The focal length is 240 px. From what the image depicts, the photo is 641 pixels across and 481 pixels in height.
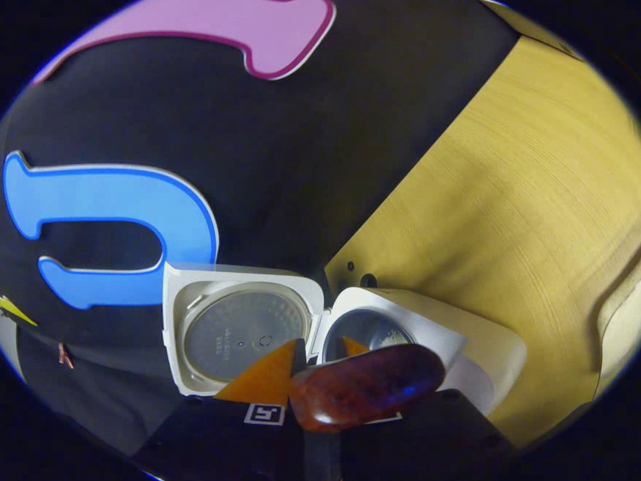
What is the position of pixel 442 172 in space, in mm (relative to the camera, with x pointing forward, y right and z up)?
(378, 228, 141)

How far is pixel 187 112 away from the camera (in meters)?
0.144

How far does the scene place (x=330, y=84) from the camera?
0.181 m

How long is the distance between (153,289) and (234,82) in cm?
33.2

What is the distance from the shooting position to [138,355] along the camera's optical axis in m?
0.324

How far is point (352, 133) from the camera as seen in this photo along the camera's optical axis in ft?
0.828

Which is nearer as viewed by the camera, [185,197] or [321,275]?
[185,197]

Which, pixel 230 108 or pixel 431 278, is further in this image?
pixel 431 278

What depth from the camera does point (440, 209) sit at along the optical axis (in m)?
0.384

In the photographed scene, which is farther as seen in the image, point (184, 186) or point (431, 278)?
point (431, 278)

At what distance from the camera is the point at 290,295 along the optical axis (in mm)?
307

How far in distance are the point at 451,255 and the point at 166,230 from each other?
422mm

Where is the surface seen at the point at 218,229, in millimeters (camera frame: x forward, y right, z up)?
(275, -127, 15)

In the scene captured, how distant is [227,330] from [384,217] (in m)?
0.401

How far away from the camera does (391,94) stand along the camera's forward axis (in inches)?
8.68

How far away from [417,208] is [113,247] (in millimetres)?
502

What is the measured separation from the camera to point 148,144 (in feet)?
0.481

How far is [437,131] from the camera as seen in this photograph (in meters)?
0.339

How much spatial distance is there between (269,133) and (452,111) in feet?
1.042

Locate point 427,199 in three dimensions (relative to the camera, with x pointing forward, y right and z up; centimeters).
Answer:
(40.9, 20.3, 8.7)

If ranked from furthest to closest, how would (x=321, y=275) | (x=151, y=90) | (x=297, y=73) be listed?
1. (x=321, y=275)
2. (x=297, y=73)
3. (x=151, y=90)

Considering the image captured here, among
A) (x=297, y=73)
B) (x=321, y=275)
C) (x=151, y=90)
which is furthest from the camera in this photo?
(x=321, y=275)

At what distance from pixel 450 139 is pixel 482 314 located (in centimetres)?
35.1
